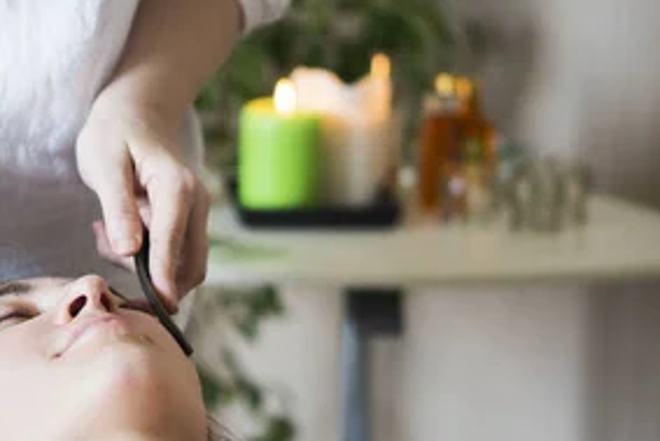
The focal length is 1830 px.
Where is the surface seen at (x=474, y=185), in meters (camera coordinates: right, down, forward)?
(0.20, -0.05, 2.59)

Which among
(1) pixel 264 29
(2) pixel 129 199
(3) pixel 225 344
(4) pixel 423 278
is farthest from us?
(3) pixel 225 344

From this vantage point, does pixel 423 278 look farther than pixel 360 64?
No

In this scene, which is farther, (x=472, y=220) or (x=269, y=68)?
(x=269, y=68)

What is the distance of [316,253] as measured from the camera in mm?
2346

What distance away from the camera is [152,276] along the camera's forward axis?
1277 mm

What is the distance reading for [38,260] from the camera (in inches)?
54.1

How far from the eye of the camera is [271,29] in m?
2.97

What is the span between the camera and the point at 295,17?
9.96 feet

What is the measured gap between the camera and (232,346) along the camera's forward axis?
3.59 metres

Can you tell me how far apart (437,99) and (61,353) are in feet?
4.62

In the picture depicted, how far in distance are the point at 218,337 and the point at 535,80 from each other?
33.6 inches

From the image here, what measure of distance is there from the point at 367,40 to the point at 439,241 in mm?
628

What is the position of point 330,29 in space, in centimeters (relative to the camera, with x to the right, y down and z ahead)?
(0, -31, 300)

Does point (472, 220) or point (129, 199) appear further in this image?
point (472, 220)

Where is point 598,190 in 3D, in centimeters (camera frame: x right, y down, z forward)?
(43, -5, 299)

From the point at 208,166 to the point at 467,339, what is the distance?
0.62 m

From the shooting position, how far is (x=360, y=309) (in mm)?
2565

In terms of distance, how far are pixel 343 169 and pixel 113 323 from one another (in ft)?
4.15

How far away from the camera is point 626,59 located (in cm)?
289

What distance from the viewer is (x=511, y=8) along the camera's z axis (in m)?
3.20

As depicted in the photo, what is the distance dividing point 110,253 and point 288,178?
117cm

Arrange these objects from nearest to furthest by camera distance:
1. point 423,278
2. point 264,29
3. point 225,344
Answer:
point 423,278 < point 264,29 < point 225,344
